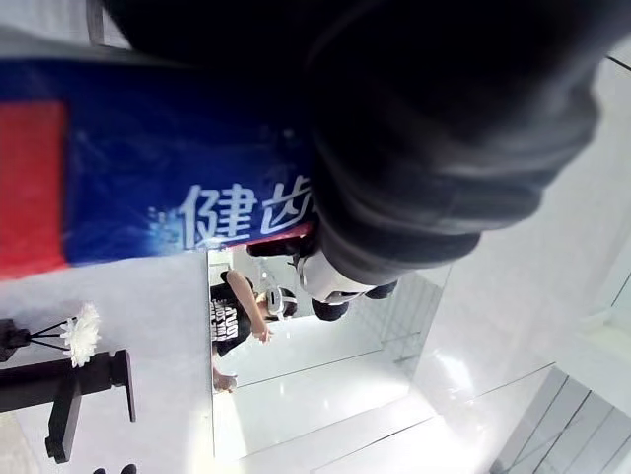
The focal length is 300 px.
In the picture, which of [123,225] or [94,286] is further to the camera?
[94,286]

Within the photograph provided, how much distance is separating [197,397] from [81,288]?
0.30 m

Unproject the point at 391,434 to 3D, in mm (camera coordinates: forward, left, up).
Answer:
(1123, -255, -683)

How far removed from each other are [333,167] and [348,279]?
0.131 feet

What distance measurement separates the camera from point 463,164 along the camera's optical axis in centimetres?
5.2

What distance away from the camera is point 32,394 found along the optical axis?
13.81 inches

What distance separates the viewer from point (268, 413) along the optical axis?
1203 mm

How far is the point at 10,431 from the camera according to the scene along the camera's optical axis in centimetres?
43.3

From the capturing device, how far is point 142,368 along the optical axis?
495 mm

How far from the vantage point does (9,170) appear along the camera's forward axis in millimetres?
49

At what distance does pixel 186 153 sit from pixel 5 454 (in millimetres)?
641

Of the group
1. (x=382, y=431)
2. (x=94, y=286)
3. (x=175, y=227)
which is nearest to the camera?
(x=175, y=227)

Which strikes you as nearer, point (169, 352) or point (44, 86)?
point (44, 86)

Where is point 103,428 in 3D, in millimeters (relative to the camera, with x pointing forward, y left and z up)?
(508, 373, -299)

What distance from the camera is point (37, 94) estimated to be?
0.154 feet

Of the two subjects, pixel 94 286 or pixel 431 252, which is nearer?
pixel 431 252

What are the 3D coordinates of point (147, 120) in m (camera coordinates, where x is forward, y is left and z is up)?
(0.056, 0.033, 0.024)

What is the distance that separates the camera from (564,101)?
0.04 m

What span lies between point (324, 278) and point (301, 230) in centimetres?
2.3

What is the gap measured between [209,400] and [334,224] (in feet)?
2.12

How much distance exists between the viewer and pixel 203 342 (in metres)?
0.53

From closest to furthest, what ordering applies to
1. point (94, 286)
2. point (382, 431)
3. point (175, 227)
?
point (175, 227), point (94, 286), point (382, 431)

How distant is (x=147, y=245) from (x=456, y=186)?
6.7 centimetres
